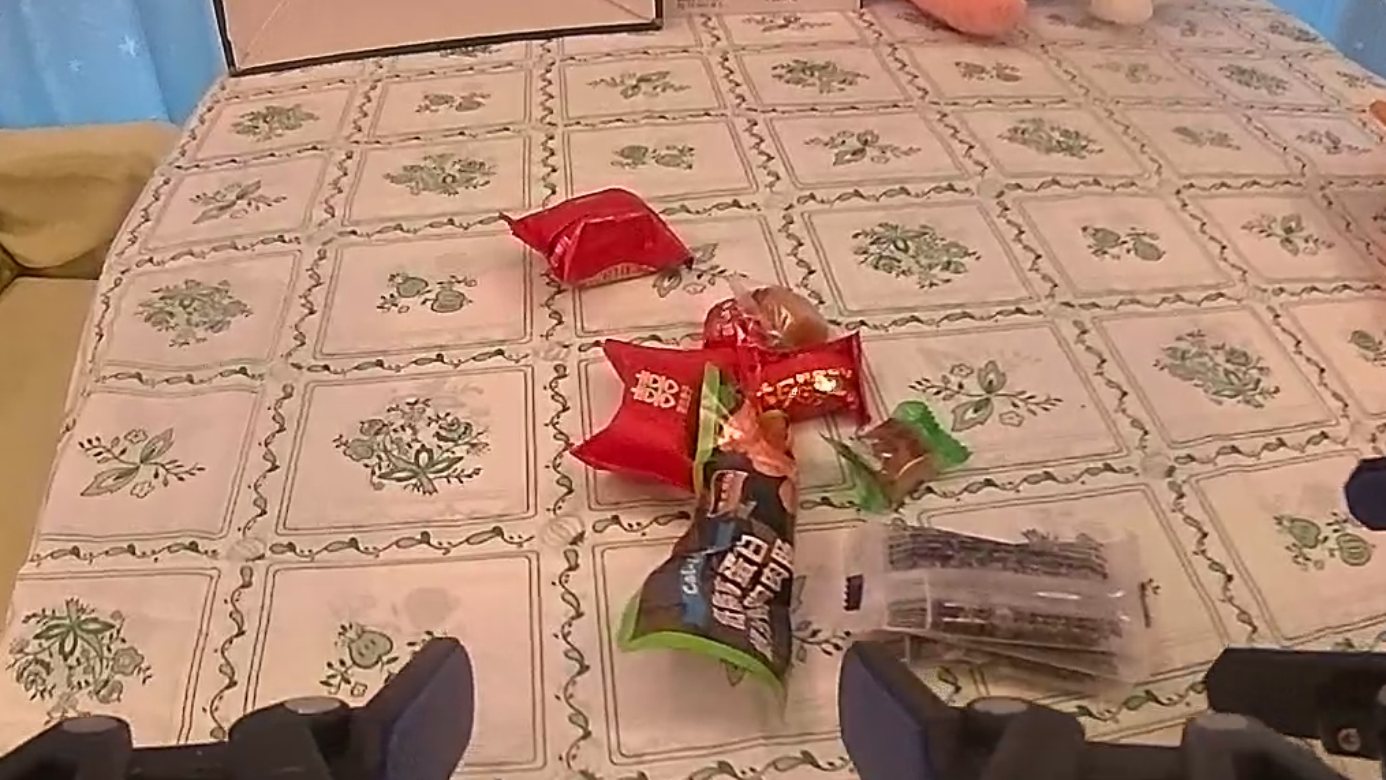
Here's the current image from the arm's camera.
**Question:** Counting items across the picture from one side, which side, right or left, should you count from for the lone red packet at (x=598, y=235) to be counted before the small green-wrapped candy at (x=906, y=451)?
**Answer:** left

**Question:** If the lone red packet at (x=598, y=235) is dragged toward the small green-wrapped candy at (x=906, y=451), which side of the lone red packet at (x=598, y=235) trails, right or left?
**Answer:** left

